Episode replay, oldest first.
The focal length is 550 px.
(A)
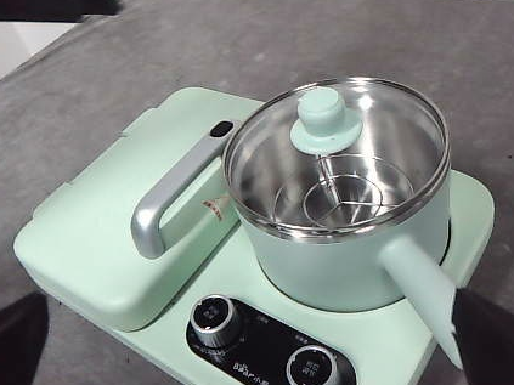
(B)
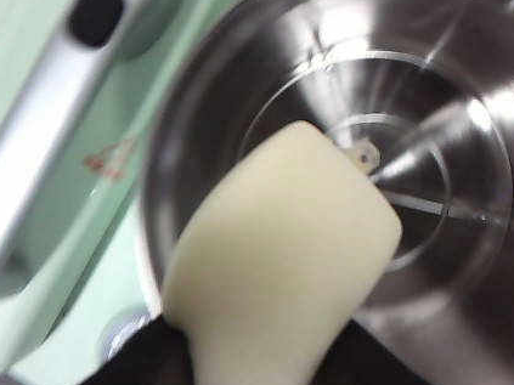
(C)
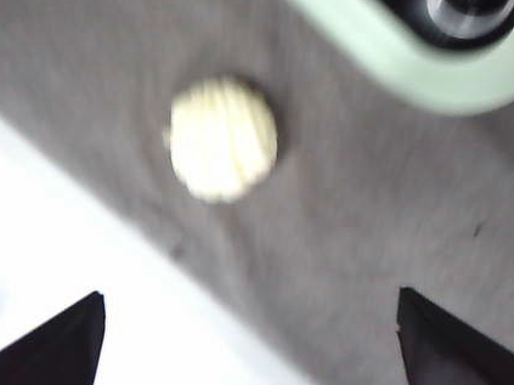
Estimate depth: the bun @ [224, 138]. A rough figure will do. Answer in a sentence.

It's about 10 inches away.

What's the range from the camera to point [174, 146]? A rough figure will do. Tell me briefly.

Roughly 11 inches.

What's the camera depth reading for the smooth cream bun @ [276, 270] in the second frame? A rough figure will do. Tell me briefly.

4 inches from the camera.

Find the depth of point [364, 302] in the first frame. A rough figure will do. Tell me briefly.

Roughly 15 inches from the viewpoint.

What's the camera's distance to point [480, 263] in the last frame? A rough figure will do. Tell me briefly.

Looks like 12 inches.

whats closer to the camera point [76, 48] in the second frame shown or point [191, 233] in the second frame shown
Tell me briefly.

Looks like point [191, 233] in the second frame shown.

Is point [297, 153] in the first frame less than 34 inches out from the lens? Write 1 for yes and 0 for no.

1

